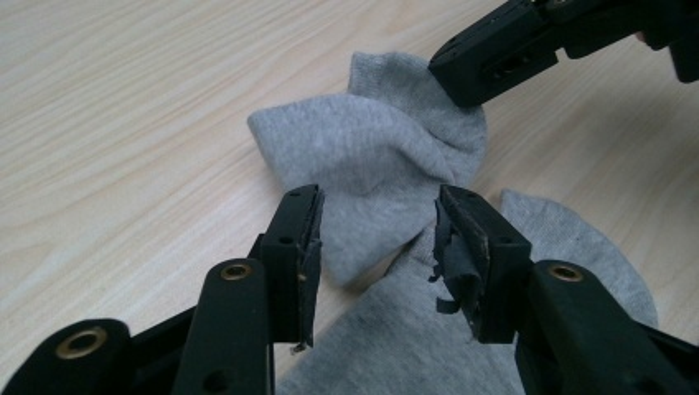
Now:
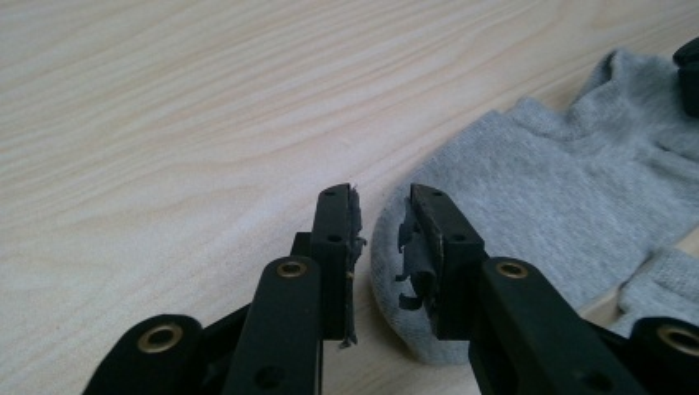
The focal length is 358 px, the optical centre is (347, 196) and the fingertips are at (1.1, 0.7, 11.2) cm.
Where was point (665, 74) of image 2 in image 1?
[411, 69]
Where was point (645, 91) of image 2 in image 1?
[407, 82]
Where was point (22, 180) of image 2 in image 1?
out of view
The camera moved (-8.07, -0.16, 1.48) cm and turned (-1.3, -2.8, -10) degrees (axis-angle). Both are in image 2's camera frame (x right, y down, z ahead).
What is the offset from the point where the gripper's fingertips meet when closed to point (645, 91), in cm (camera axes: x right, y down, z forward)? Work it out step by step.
Match in image 1: (407, 82)
Lens distortion: small
With the camera's turn undone = (407, 82) rotated by (1.3, 2.8, 10) degrees = (446, 86)
Disparity in x = 446 - 645 = -199 px
Pixels from centre = 446 - 347 = 99 px
Depth = (focal length * move right - pixels from centre * move ahead) / disparity = (358 * (-8.07) - 99 * 1.48) / (-199) = (-2889.06 - 146.52) / (-199) = -3035.58 / (-199) = 15.3 cm
Right of the camera ~ 12.9 cm
Down from the camera ~ -4.6 cm
From the fingertips = (right, down, depth) - fingertips = (12.9, -4.6, 15.3) - (1.1, 0.7, 11.2) = (11.8, -5.3, 4.1) cm
Would the fingertips close on that exact spot? no
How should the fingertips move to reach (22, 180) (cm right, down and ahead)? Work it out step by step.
Match in image 1: out of view, so can't triangulate
Depth by eye ~ 13.5 cm
Right of the camera = (x - centre x) * depth / focal length = (22 - 347) * 13.5 / 358 = -12.3 cm
Down from the camera = (y - centre y) * depth / focal length = (180 - 196) * 13.5 / 358 = -0.6 cm
From the fingertips = (right, down, depth) - fingertips = (-12.3, -0.6, 13.5) - (1.1, 0.7, 11.2) = (-13.4, -1.3, 2.3) cm
Would the fingertips close on that exact spot? no
